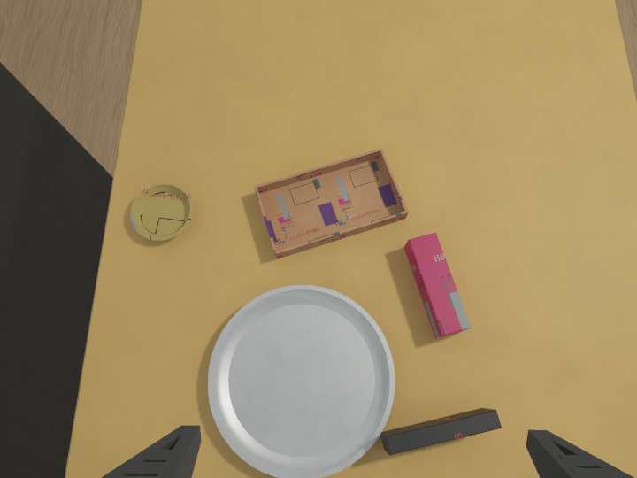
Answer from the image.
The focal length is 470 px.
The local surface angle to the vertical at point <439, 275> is 90 deg.
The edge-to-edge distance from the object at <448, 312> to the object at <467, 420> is 5.9 cm.
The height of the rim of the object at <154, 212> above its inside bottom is 0.8 cm.
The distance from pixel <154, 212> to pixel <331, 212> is 15.9 cm.
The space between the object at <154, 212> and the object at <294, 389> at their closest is 8.7 cm.
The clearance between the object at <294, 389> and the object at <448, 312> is 4.1 cm.
